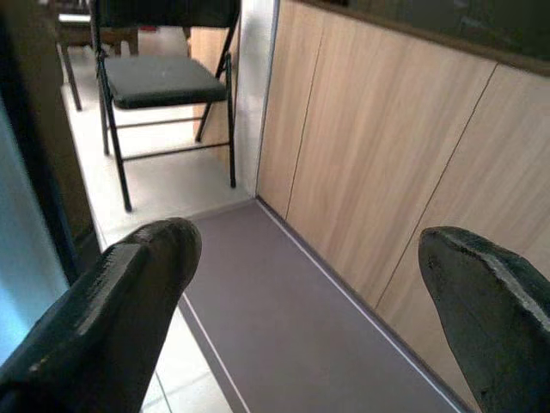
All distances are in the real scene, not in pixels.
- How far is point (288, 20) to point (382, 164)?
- 20.8 inches.
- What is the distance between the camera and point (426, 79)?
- 28.5 inches.
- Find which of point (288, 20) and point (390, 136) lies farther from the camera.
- Point (288, 20).
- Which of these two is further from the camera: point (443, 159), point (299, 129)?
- Point (299, 129).
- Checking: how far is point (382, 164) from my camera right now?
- 34.0 inches.
